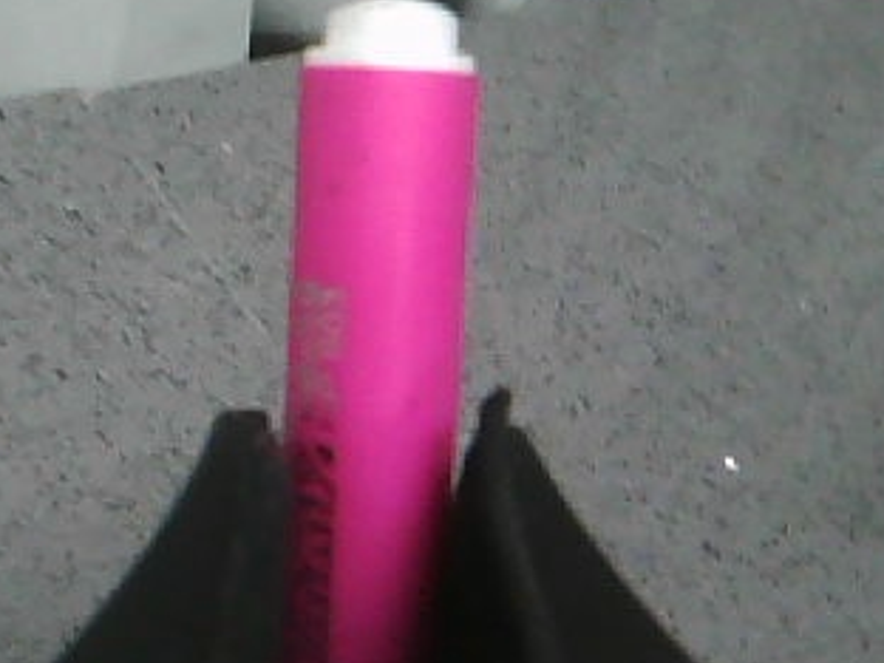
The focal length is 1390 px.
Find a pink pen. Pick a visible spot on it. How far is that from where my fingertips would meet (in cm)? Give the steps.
Where the fingertips would meet: pixel (370, 524), depth ≈ 11.6 cm
Pink pen: pixel (389, 97), depth ≈ 10.0 cm
Ahead = object depth − fingertip depth = 10.0 − 11.6 = -1.6 cm
Right of the fingertips ≈ 0.1 cm
Down from the fingertips ≈ -3.5 cm
Distance = √(ahead² + right² + down²) = √((-1.6)² + 0.1² + (-3.5)²) = 3.8 cm
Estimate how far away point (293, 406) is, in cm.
10.5
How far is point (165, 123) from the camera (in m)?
0.401
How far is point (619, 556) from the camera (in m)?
0.325
